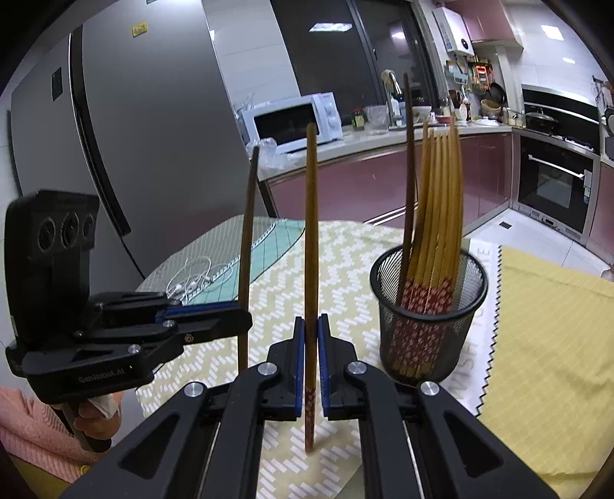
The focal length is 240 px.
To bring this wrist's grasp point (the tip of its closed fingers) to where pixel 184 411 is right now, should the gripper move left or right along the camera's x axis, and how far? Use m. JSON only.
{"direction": "left", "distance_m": 0.039}

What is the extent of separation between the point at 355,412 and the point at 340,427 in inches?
5.14

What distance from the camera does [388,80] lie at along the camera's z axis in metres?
1.08

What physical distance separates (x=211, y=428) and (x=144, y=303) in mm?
111

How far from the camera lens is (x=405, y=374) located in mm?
178

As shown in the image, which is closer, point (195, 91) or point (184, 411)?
point (184, 411)

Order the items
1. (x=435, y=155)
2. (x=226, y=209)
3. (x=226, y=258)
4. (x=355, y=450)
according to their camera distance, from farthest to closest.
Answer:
(x=226, y=209), (x=226, y=258), (x=435, y=155), (x=355, y=450)

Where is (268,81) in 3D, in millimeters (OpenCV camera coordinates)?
(-233, -1074, 1048)

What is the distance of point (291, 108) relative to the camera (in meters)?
0.88

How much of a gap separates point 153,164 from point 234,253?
44.0cm

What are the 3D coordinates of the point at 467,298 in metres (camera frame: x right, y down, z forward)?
(0.123, 0.025, 0.151)

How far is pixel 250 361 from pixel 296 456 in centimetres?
12.3

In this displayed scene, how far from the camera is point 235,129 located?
0.61 m

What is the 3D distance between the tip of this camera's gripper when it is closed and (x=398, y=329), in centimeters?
6.6

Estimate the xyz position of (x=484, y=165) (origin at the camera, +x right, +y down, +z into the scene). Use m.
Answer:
(1.249, -0.722, 1.218)

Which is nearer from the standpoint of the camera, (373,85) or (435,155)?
(435,155)

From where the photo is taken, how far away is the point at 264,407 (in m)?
0.07

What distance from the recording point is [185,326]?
11.6 cm

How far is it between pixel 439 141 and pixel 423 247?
99mm

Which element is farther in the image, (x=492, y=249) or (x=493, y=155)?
(x=493, y=155)

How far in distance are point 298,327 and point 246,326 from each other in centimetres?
4.2

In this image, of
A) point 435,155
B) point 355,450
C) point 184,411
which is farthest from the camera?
point 435,155

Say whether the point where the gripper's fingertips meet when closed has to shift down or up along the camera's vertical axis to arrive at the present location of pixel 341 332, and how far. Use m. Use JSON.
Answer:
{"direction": "down", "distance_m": 0.036}

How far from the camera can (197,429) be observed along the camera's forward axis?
5.4cm

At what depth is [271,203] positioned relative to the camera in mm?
857

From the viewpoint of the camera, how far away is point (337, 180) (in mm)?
906

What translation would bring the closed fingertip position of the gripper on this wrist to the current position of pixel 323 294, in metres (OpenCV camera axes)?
(0.018, 0.000, 0.181)
